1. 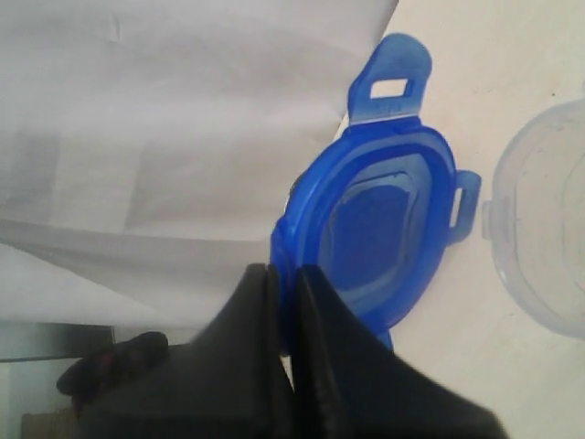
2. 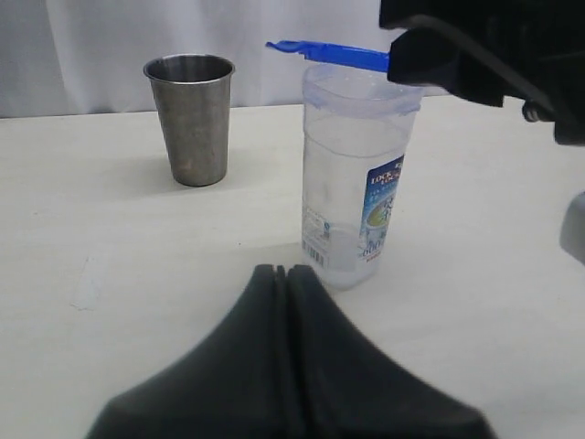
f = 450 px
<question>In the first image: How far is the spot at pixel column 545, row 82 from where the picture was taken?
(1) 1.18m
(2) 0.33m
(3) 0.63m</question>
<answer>2</answer>
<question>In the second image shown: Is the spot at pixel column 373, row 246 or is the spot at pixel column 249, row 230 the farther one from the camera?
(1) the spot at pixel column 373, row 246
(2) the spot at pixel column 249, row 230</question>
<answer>2</answer>
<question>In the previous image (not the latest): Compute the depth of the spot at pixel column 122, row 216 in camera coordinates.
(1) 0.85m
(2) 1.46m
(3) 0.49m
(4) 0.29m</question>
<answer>3</answer>
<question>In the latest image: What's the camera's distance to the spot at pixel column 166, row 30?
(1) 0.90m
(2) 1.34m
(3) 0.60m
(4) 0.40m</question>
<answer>3</answer>
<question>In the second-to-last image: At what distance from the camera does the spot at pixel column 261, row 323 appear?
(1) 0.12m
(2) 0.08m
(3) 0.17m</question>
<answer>2</answer>
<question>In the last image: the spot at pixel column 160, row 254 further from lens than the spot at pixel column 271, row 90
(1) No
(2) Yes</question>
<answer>1</answer>
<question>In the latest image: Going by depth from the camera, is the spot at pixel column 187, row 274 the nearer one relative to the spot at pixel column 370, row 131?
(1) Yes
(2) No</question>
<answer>2</answer>
